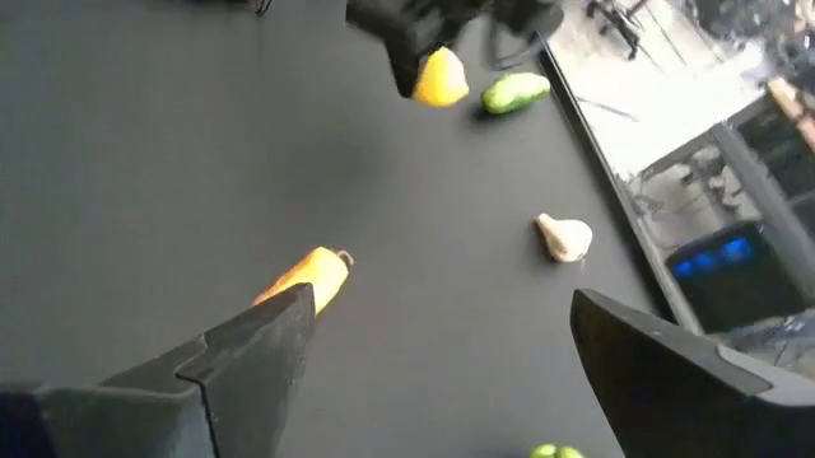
Would the gripper still be short of the round yellow toy lemon @ (442, 88) after advancing 200 mm in the direction it points? Reply YES or NO. YES
if the hand moves 200 mm straight ahead, does it still fall short of the garlic bulb @ (567, 233)
Reply YES or NO. YES
Looking down from my wrist, is the garlic bulb @ (567, 233) off to my left? Reply YES or NO. NO
in the cam frame, jaws up or down toward the round yellow toy lemon @ (442, 88)
Answer in a sentence. To be aimed dead at the round yellow toy lemon @ (442, 88), I should move in my camera view up.
